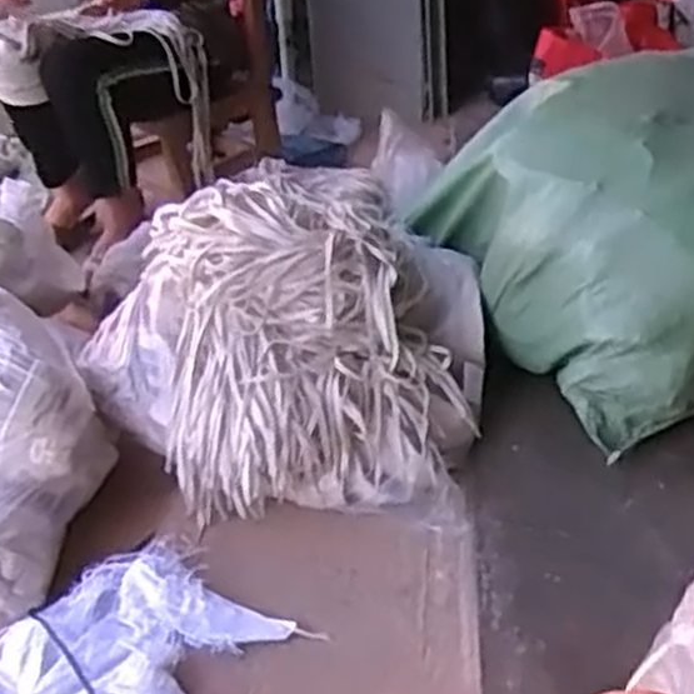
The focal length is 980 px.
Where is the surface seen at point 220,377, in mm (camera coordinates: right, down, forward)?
(-161, 38, 1276)

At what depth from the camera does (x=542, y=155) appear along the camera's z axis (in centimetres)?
135.0

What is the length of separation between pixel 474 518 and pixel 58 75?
115.6cm

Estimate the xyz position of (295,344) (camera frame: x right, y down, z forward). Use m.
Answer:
(-0.066, -0.004, 1.283)

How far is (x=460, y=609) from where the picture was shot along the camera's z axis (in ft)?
3.71

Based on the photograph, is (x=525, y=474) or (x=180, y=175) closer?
(x=525, y=474)

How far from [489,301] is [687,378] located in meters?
0.31

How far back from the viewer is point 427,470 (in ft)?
4.12

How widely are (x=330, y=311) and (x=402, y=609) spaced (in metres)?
0.39

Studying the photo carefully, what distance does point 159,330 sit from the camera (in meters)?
1.38

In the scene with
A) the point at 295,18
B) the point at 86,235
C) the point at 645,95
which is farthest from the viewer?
the point at 295,18

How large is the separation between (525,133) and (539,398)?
38.6 centimetres

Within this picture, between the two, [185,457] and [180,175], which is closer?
[185,457]

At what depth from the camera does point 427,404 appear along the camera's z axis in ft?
4.27

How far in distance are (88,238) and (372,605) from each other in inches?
53.78

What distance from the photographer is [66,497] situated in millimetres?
1280

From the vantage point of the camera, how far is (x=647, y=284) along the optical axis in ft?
4.05

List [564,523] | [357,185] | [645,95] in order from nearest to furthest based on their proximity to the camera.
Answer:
[564,523] < [645,95] < [357,185]

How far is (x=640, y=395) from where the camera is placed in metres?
1.28

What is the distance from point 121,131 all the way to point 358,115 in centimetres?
86.1

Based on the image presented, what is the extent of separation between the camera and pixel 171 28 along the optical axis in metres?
1.99

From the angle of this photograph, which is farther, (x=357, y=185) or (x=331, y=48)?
(x=331, y=48)

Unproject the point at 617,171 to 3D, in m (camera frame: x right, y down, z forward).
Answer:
(0.362, -0.235, 1.282)
